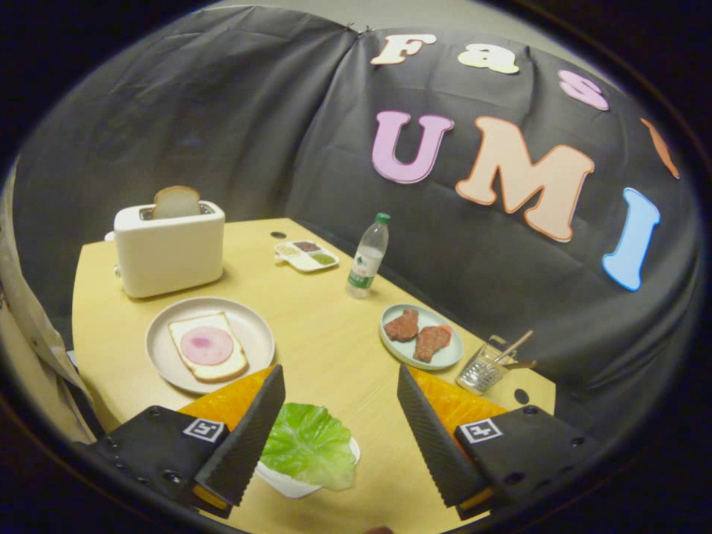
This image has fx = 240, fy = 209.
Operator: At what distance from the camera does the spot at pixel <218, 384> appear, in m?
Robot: Somewhere near 0.263 meters.
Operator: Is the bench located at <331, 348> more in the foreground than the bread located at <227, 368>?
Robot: Nope
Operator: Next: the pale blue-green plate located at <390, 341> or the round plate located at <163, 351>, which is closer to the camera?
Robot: The round plate is closest.
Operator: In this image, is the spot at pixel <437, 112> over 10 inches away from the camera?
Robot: Yep
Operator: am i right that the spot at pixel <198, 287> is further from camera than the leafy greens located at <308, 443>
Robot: Yep
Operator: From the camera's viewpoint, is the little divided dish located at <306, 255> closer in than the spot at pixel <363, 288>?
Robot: Nope
